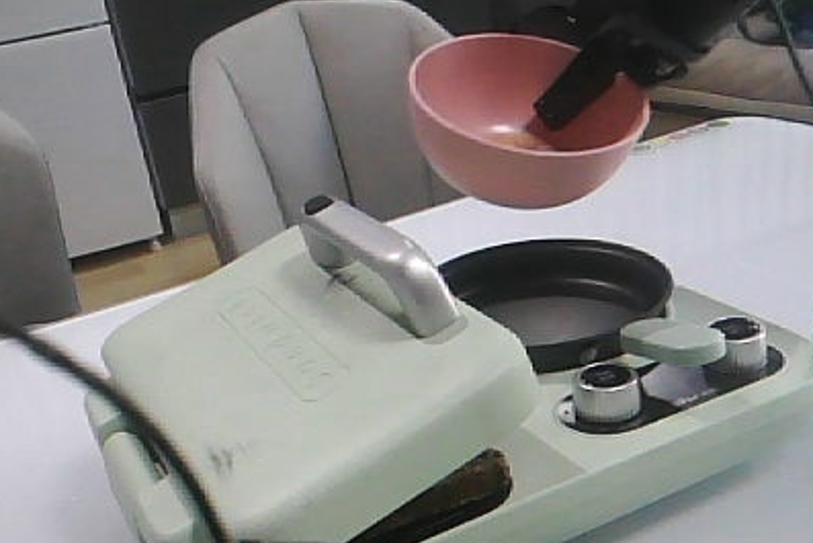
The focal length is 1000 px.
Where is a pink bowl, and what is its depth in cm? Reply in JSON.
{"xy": [476, 87], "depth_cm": 61.1}
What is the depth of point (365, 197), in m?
1.500
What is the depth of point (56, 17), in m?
3.033
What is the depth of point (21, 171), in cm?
162.1
